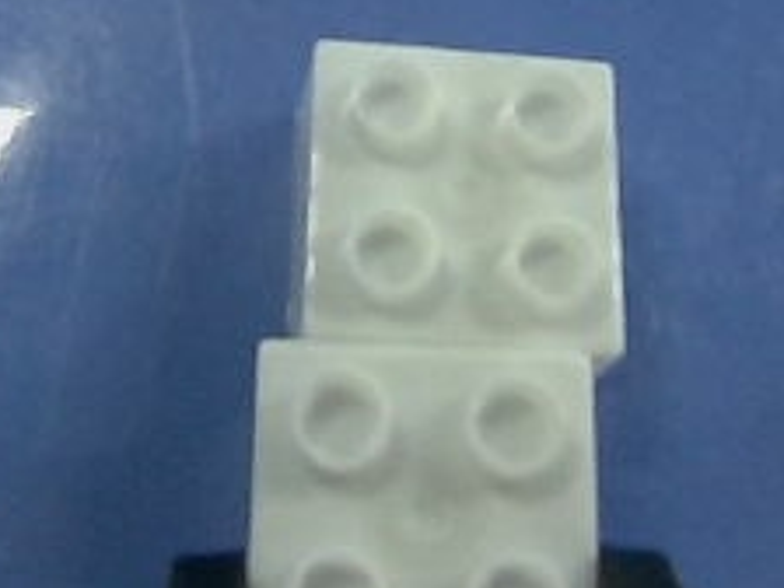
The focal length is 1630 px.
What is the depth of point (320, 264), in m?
0.162
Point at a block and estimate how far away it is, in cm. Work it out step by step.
Location: (418, 558)
Edges: (254, 518), (597, 531)
Span in the image = sqrt((597 - 254)**2 + (531 - 518)**2) = 343 px
Actual span ~ 3.1 cm
Depth = focal length * actual span / span in the image = 1630 * 3.1 / 343 = 14.7 cm
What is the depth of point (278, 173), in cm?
18.7
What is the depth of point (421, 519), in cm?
14.7
